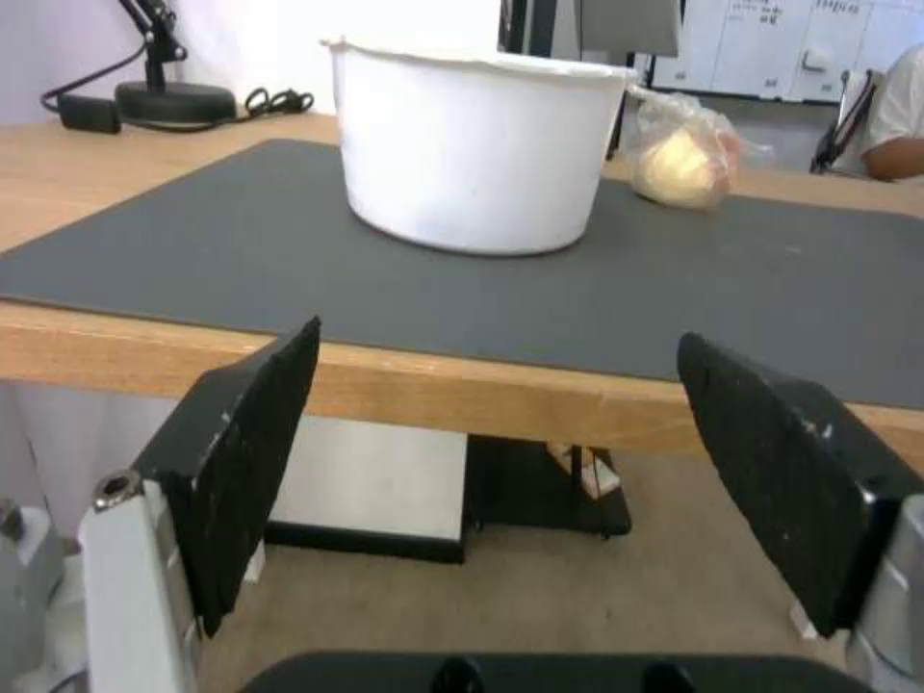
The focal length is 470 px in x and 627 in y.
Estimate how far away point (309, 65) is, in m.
0.793
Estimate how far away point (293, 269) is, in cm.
27.6
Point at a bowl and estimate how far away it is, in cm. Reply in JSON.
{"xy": [475, 155], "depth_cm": 28.0}
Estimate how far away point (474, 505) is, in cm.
119.1
